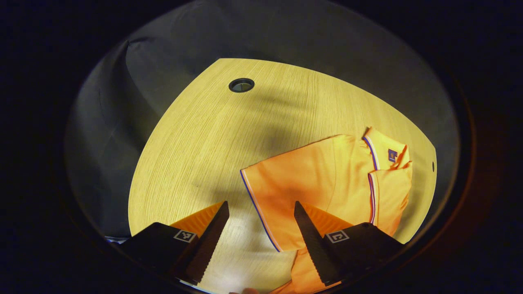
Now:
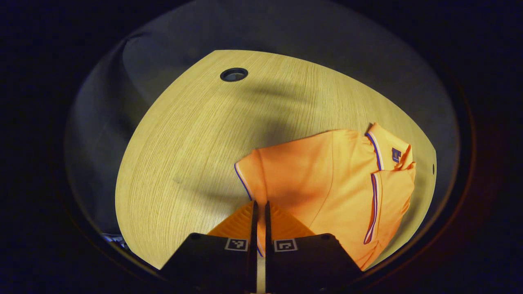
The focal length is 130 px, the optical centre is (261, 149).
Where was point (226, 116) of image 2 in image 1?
[239, 126]
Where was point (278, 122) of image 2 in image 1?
[284, 130]
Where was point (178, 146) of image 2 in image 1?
[195, 153]
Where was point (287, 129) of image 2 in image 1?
[292, 136]
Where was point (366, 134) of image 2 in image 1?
[363, 137]
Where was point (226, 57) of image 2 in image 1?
[231, 66]
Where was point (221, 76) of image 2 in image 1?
[230, 87]
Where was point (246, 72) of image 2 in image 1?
[252, 82]
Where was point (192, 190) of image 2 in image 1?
[211, 192]
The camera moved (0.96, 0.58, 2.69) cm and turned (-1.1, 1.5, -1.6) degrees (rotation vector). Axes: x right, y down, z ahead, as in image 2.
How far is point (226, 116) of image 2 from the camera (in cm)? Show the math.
In image 1: (239, 126)
Lens distortion: too large to triangulate
Depth by eye ≈ 18.0 cm
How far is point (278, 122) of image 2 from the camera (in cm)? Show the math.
In image 1: (284, 130)
Lens distortion: small
Without the rotation = (284, 130) rotated by (1.1, -1.5, 1.6) degrees = (281, 128)
Parallax in y = 128 - 122 = 6 px, too small to triangulate
Depth by eye ≈ 17.9 cm
